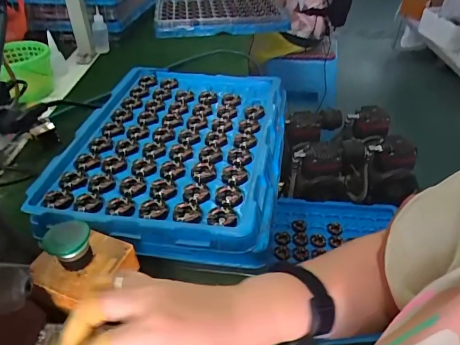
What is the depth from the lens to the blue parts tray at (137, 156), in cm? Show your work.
Edges: (26, 191), (277, 191)
Physical size across the line of sight ≈ 35.6 cm
Size in pixels = 277 − 26 = 251 px
Focal length ≈ 380 px
Distance from the camera = focal length × physical size / size in pixels = 380 × 35.6 / 251 = 53.9 cm
